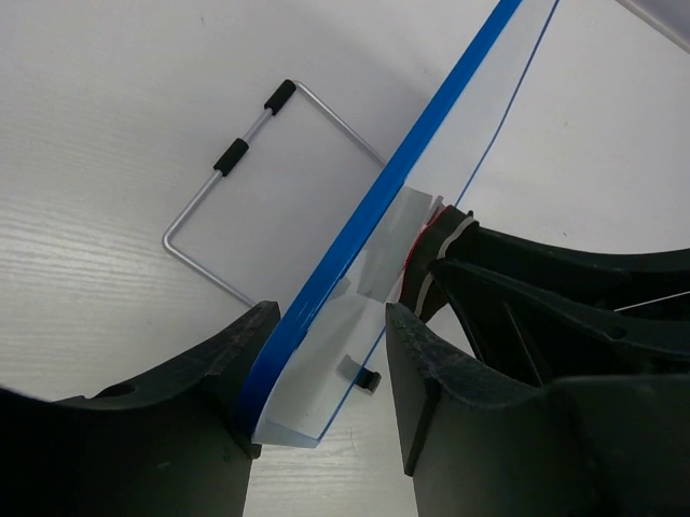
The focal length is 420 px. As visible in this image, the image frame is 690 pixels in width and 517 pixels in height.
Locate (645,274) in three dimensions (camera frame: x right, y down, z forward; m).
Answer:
(0.141, 0.004, 0.197)

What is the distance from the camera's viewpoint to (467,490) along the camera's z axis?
62 millimetres

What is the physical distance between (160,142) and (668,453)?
0.930 feet

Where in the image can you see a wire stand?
(231,157)

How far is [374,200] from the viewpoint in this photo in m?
0.103

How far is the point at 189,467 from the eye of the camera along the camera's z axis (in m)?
0.068

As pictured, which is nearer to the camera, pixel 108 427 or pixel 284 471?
pixel 108 427

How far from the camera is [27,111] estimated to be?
0.758 ft

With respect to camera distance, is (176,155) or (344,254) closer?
(344,254)

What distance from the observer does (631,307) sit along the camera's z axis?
0.675ft

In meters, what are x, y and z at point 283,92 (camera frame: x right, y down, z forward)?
(-0.046, -0.122, 0.297)

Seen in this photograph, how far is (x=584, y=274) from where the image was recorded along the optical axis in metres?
0.208

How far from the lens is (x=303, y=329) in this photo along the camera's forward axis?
0.095 meters

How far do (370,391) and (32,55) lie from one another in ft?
0.966

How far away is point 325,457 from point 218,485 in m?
0.222

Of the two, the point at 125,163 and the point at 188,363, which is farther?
the point at 125,163

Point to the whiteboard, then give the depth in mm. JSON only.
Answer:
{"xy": [400, 178], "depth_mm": 106}

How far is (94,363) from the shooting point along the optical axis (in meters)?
0.233

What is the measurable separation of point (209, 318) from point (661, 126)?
1.932ft
